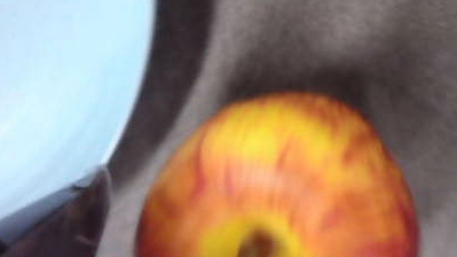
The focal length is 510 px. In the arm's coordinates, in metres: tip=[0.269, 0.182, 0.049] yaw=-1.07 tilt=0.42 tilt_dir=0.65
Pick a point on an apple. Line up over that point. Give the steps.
Apple: at (276, 212)
Where the gripper would land: (290, 184)
Offset right in the picture ≈ -0.002 m
Offset up in the picture ≈ -0.002 m
Picture right, in the arm's axes = (cos(yaw), sin(yaw)) = (cos(-1.07), sin(-1.07)) = (0.480, -0.877)
Picture up, in the arm's axes = (-sin(yaw), cos(yaw)) = (0.877, 0.480)
Move = offset right * picture right + offset up * picture up = -0.002 * (0.480, -0.877) + (-0.002) * (0.877, 0.480) = (-0.003, 0.001) m
New position = tip + move = (0.269, 0.182) + (-0.003, 0.001) = (0.266, 0.183) m
Distance to move = sqrt((-0.003)^2 + 0.001^2) = 0.003 m
Already lined up (within 0.02 m)? 0.003 < 0.02, so yes
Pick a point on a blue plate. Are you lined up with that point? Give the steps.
Blue plate: at (8, 17)
Where the gripper would land: (290, 184)
Offset right in the picture ≈ -0.098 m
Offset up in the picture ≈ 0.049 m
Picture right, in the arm's axes = (cos(yaw), sin(yaw)) = (cos(-1.07), sin(-1.07)) = (0.480, -0.877)
Picture up, in the arm's axes = (-sin(yaw), cos(yaw)) = (0.877, 0.480)
Move = offset right * picture right + offset up * picture up = -0.098 * (0.480, -0.877) + 0.049 * (0.877, 0.480) = (-0.004, 0.109) m
New position = tip + move = (0.269, 0.182) + (-0.004, 0.109) = (0.265, 0.291) m
Distance to move = sqrt((-0.004)^2 + 0.109^2) = 0.109 m
Lined up (within 0.02 m)? 0.109 >= 0.02, so no
